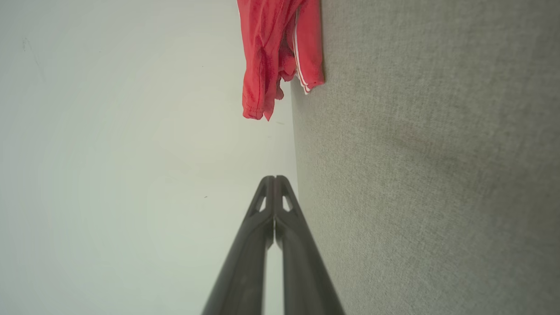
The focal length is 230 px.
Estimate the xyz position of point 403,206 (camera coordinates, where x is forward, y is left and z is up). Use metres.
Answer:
(0.147, -0.081, -0.033)

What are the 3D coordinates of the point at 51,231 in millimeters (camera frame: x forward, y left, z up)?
(591, 629, -203)

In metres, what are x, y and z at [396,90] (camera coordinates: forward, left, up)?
(0.134, -0.070, 0.040)

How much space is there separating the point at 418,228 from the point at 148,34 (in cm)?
52.8

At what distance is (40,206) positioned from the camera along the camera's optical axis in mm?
555

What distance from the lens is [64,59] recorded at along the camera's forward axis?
42.3cm

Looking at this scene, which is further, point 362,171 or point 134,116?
point 134,116

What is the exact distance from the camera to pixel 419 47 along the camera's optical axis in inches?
4.47

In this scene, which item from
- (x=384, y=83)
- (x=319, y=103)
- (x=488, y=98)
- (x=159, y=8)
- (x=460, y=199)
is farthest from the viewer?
(x=159, y=8)

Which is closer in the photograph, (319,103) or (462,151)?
(462,151)

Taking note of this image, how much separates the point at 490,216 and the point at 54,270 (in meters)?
1.014

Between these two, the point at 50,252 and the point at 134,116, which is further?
the point at 50,252

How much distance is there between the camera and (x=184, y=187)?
1.972ft

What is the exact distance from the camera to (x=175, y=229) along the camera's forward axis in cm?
66.0

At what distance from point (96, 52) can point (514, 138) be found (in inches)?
23.56

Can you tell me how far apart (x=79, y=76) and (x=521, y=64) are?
0.628 meters

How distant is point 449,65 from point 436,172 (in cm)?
5.3

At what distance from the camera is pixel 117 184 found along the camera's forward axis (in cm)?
56.4

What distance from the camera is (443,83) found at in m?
0.104

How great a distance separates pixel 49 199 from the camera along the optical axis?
21.69 inches

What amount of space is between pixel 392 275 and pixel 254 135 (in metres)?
0.444

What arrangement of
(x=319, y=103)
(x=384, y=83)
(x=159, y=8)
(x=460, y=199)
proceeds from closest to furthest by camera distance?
(x=460, y=199), (x=384, y=83), (x=319, y=103), (x=159, y=8)

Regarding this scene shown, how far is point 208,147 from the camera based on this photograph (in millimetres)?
558
